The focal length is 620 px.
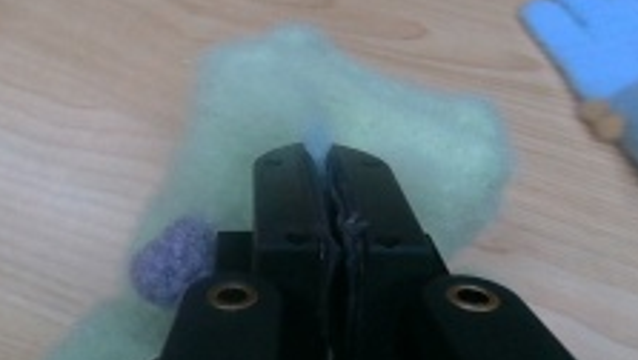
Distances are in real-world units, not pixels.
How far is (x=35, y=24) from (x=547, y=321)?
0.733 ft

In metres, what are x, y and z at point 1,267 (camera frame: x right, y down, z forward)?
(-0.102, 0.028, 0.190)

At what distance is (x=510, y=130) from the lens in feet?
0.825

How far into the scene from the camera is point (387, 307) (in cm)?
7.8

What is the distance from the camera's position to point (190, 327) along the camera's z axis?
2.55 inches

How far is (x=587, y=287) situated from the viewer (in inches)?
8.63

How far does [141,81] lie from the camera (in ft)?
0.782

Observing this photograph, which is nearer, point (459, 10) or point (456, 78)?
point (456, 78)

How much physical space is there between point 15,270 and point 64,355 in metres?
0.036

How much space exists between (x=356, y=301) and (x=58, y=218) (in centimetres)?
15.4

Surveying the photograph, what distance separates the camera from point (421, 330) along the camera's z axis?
0.072 meters

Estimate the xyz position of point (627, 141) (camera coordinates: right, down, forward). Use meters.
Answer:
(0.116, -0.015, 0.248)

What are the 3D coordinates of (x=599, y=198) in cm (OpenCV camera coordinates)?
(10.2, 0.7, 24.0)

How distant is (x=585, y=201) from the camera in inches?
9.37

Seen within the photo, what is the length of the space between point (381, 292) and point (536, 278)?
0.156 meters

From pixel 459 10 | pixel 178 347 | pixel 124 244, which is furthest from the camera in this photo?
pixel 459 10

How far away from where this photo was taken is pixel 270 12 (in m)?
0.268

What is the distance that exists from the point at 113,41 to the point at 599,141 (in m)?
0.198

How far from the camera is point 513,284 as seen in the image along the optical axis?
215mm

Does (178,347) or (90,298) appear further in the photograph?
(90,298)

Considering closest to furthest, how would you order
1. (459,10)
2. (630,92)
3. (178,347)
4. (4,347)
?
(178,347), (4,347), (630,92), (459,10)

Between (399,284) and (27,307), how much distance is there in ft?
0.489

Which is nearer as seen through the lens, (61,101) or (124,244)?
(124,244)
